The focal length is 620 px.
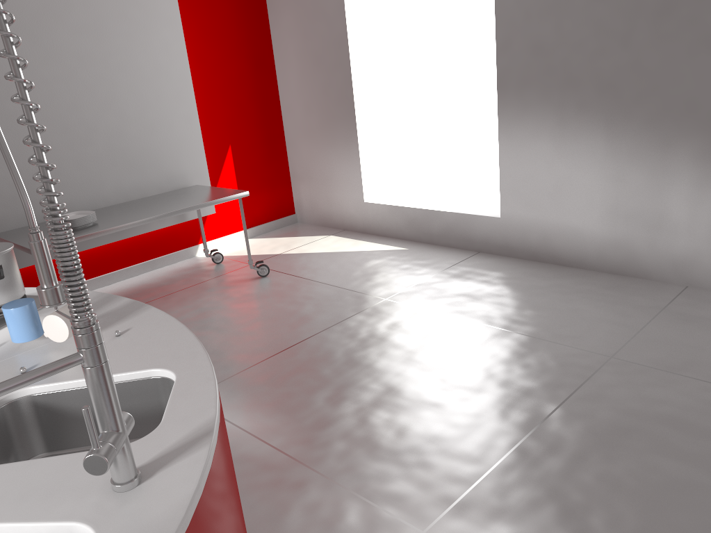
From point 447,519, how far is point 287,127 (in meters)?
4.55

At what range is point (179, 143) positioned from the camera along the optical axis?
492cm

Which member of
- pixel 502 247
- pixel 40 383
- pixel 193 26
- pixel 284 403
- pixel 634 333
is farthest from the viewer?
pixel 193 26

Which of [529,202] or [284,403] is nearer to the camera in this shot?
[284,403]

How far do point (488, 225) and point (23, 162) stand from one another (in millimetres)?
3303

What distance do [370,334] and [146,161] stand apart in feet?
7.81

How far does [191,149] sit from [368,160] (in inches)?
59.9

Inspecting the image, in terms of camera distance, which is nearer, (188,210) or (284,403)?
(284,403)

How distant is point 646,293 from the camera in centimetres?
374

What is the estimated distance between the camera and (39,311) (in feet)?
6.33

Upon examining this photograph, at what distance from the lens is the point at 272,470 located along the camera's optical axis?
2480 mm

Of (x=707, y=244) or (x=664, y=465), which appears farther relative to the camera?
(x=707, y=244)

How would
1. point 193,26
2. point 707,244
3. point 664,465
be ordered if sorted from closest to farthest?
point 664,465 < point 707,244 < point 193,26

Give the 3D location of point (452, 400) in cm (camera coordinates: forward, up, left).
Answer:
(283, -62, -45)

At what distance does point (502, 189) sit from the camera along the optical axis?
14.7ft

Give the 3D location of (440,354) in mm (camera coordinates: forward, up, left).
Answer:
(3266, -468, -449)

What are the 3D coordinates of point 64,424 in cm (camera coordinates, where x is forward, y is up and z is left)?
(148, -38, 70)

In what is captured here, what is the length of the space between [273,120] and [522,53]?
8.64ft

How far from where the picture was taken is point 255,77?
5.69m

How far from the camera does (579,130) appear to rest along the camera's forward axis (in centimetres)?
396

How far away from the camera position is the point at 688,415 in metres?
2.54

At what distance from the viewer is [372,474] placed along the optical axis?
239 cm

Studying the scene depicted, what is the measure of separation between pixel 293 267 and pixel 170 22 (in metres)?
2.10
